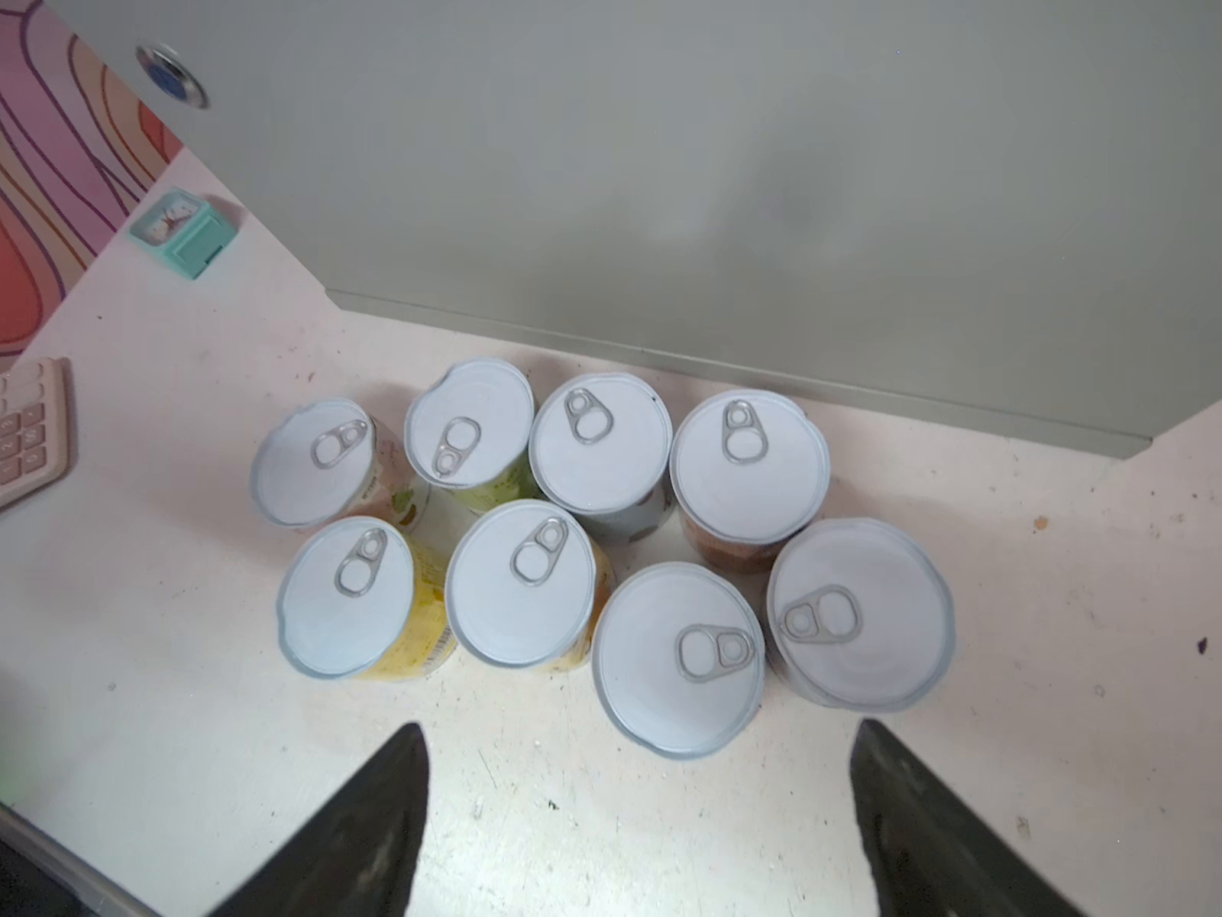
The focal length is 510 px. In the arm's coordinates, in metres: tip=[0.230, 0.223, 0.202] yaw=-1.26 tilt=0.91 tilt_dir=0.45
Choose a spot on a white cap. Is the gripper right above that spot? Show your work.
White cap: pixel (861, 619)
Going straight down, the gripper lands at: (681, 728)
Offset right in the image ≈ 0.077 m
Offset up in the image ≈ 0.037 m
Image right, in the arm's axes = (cos(yaw), sin(yaw)) = (cos(-1.26), sin(-1.26)) = (0.306, -0.952)
Image up, in the arm's axes = (-sin(yaw), cos(yaw)) = (0.952, 0.306)
Move = offset right × image right + offset up × image up = 0.077 × (0.306, -0.952) + 0.037 × (0.952, 0.306) = (0.059, -0.062) m
Target = tip + move = (0.230, 0.223) + (0.059, -0.062) = (0.289, 0.161) m
Length of the move = √(0.059² + (-0.062)²) = 0.086 m
Lined up (within 0.02 m)? 0.086 ≥ 0.02, so no
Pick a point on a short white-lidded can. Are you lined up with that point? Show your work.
Short white-lidded can: pixel (602, 428)
Going straight down, the gripper lands at: (681, 728)
Offset right in the image ≈ -0.034 m
Offset up in the image ≈ 0.131 m
Image right, in the arm's axes = (cos(yaw), sin(yaw)) = (cos(-1.26), sin(-1.26)) = (0.306, -0.952)
Image up, in the arm's axes = (-sin(yaw), cos(yaw)) = (0.952, 0.306)
Move = offset right × image right + offset up × image up = -0.034 × (0.306, -0.952) + 0.131 × (0.952, 0.306) = (0.114, 0.072) m
Target = tip + move = (0.230, 0.223) + (0.114, 0.072) = (0.344, 0.295) m
Length of the move = √(0.114² + 0.072²) = 0.135 m
Lined up (within 0.02 m)? 0.135 ≥ 0.02, so no
